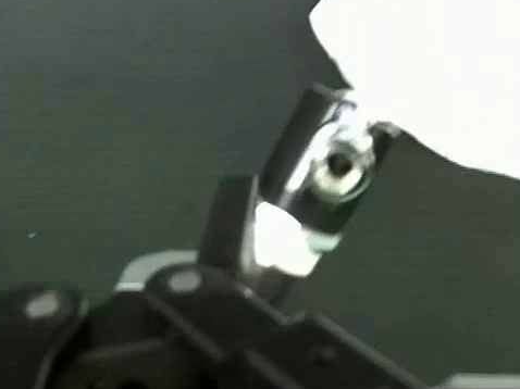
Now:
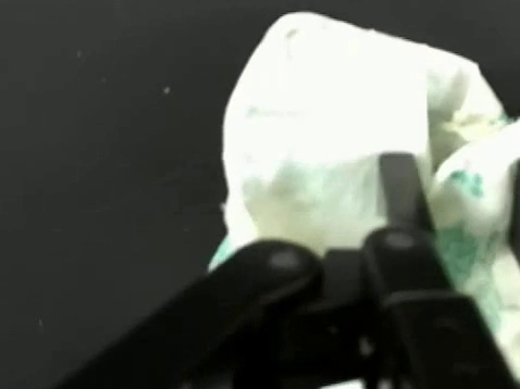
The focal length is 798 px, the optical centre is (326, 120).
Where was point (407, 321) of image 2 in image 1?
on the gripper
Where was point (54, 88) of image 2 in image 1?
out of view
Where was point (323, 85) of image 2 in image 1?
out of view
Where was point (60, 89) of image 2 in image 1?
out of view
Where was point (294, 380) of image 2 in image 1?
on the gripper
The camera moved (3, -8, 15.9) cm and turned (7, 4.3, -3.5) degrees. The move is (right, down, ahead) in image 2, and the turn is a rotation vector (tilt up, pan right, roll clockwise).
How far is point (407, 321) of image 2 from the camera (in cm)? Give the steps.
Same point in image 1: it moves with the camera, so can't triangulate
Depth ≈ 9.8 cm
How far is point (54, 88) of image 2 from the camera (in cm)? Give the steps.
Same point in image 1: out of view, so can't triangulate
Depth ≈ 19.0 cm
